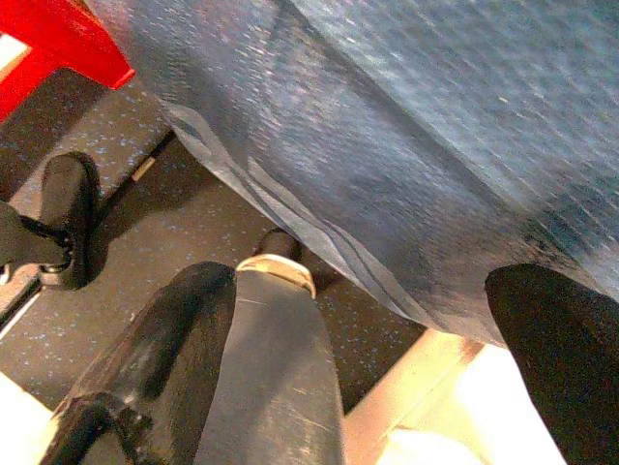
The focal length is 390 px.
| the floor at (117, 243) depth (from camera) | 0.586 m |
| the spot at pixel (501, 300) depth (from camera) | 0.094 m |
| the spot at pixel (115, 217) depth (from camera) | 0.582 m |
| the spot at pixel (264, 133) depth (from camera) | 0.148 m |
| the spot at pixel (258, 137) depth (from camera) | 0.158 m |
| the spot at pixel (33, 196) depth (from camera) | 0.573 m |
